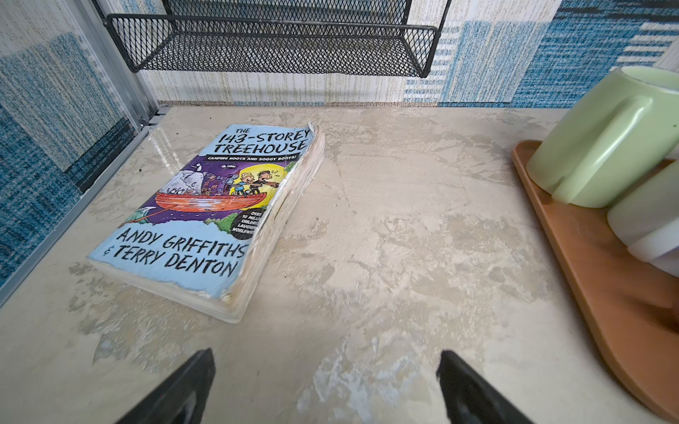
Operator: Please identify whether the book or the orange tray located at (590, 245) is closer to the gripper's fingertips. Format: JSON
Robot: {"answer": "book"}
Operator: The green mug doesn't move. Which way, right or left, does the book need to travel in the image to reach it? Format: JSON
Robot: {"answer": "right"}
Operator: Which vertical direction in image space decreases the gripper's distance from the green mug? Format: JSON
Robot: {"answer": "up"}
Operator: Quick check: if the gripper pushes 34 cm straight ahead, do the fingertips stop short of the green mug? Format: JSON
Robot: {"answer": false}
